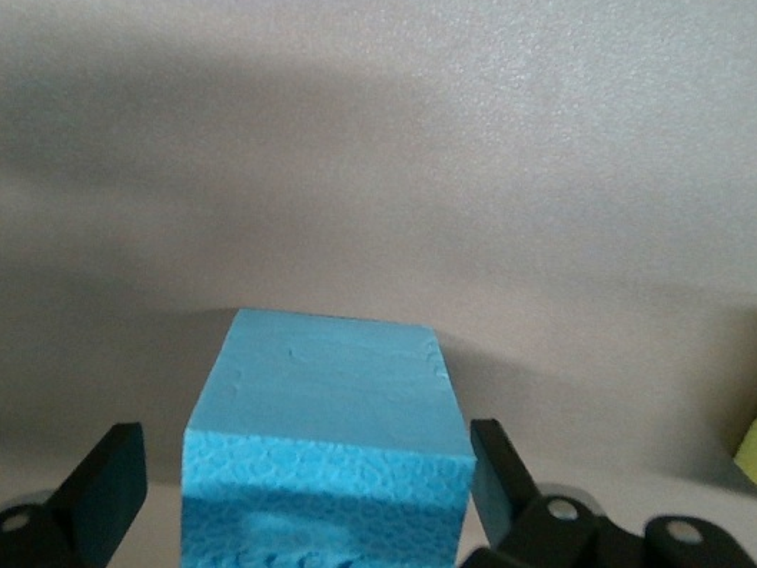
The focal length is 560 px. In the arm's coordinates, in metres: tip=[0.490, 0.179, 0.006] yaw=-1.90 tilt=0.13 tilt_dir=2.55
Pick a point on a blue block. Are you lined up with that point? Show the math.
Blue block: pixel (329, 447)
Spot straight below the gripper: (311, 408)
Gap right in the picture ≈ 0.010 m
Gap up in the picture ≈ 0.030 m (as if seen from straight overhead; perspective puts the point's pixel below the landing spot)
Picture right, in the arm's axes = (cos(yaw), sin(yaw)) = (cos(-1.90), sin(-1.90)) = (-0.323, -0.946)
Picture up, in the arm's axes = (-sin(yaw), cos(yaw)) = (0.946, -0.323)
Move = gap right × picture right + gap up × picture up = 0.010 × (-0.323, -0.946) + 0.030 × (0.946, -0.323) = (0.025, -0.019) m
Target = tip + move = (0.490, 0.179) + (0.025, -0.019) = (0.515, 0.160) m
Length of the move = √(0.025² + (-0.019)²) = 0.031 m
Lined up (within 0.02 m)? 0.031 ≥ 0.02, so no
